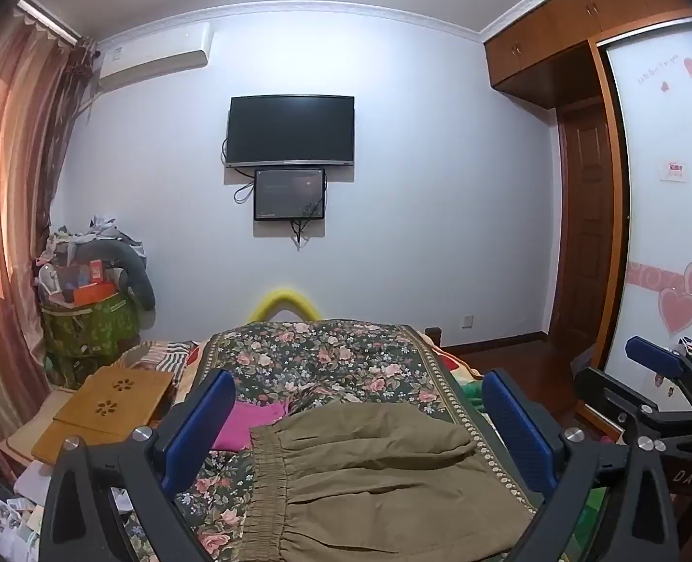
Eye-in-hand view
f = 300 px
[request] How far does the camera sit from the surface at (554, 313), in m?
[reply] Approx. 2.08 meters.
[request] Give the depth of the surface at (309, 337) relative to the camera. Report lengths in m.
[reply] Approx. 1.00 meters.
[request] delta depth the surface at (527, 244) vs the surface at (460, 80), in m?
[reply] Approx. 0.35 meters.
